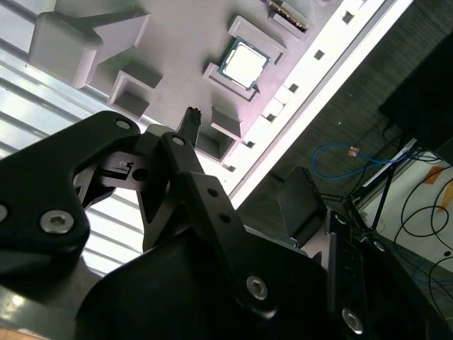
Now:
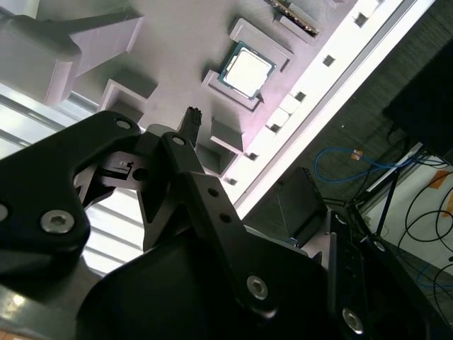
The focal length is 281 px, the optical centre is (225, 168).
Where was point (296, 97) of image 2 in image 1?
[289, 88]
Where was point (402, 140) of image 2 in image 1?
[397, 137]
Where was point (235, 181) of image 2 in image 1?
[234, 168]
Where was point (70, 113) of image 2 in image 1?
[81, 103]
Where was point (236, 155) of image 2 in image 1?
[234, 141]
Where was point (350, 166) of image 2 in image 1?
[347, 163]
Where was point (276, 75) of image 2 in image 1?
[270, 67]
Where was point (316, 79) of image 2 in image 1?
[307, 72]
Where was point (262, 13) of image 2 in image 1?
[258, 10]
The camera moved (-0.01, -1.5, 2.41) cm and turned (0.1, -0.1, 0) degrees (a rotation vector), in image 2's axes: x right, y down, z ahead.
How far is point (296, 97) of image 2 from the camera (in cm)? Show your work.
In image 1: (289, 88)
Lens distortion: small
With the camera's turn undone = (289, 88) rotated by (-0.1, 0.1, 0) degrees = (289, 88)
Disparity in y = 88 - 97 = -9 px, too small to triangulate
Depth by eye ≈ 27.5 cm
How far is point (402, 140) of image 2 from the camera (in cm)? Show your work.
In image 1: (397, 137)
Lens distortion: small
With the camera's turn undone = (397, 137) rotated by (-0.1, 0.1, 0) degrees = (398, 137)
Disparity in x = 398 - 402 = -4 px, too small to triangulate
Depth by eye ≈ 123.3 cm
